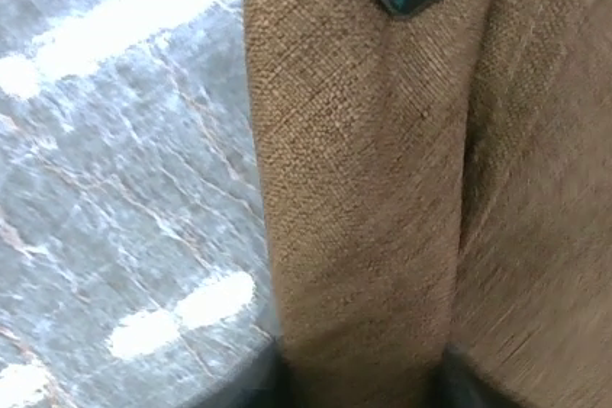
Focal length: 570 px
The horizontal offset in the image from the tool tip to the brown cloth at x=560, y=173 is 0.050 metres right.
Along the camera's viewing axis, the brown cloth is 0.139 metres out.
